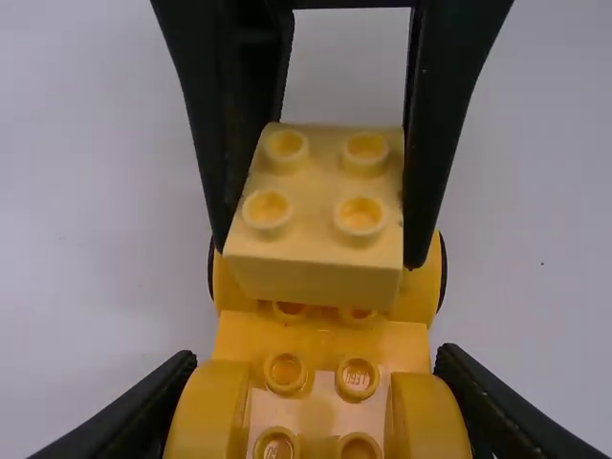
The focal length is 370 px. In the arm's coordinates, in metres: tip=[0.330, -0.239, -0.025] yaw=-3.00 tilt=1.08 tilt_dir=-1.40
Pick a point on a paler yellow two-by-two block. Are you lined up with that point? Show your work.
Paler yellow two-by-two block: at (315, 214)
Spot straight below the gripper: (316, 368)
Error right in the picture ~ 0.003 m
Error up in the picture ~ 0.019 m
Picture right, in the arm's axes = (cos(yaw), sin(yaw)) = (cos(-3.00), sin(-3.00)) = (-0.990, -0.141)
Picture up, in the arm's axes = (-sin(yaw), cos(yaw)) = (0.141, -0.990)
Move = error right * picture right + error up * picture up = 0.003 * (-0.990, -0.141) + 0.019 * (0.141, -0.990) = (0.000, -0.019) m
New position = tip + move = (0.330, -0.239) + (0.000, -0.019) = (0.330, -0.258) m
Length of the move = sqrt(0.000**2 + (-0.019)**2) = 0.019 m
Lined up (within 0.02 m)? 0.019 < 0.02, so yes
